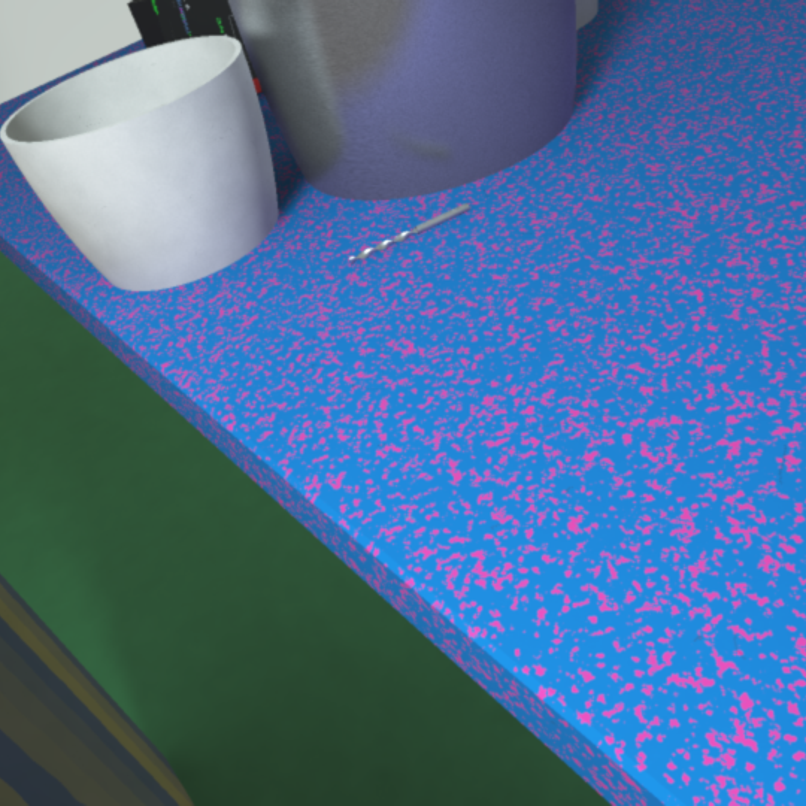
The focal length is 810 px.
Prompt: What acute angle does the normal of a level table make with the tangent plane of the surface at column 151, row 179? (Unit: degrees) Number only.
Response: 5

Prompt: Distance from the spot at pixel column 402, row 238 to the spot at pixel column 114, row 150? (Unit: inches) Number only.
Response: 4.8

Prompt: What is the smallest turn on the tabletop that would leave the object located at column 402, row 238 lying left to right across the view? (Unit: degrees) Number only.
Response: 25

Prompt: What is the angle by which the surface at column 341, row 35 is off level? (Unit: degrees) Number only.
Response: 89

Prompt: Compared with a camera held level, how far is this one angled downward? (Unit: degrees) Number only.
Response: 39

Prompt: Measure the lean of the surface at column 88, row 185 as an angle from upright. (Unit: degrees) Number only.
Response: 4

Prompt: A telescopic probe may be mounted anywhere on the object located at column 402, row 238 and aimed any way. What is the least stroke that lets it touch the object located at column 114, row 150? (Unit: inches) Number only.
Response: 2.3

